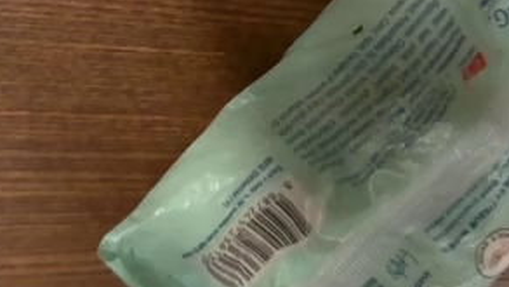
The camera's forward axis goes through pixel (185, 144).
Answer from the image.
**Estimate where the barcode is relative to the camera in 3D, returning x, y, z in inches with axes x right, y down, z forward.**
(0.7, 0.7, 4.7)

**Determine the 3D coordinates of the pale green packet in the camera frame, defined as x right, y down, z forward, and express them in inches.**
(1.7, 0.2, 4.7)

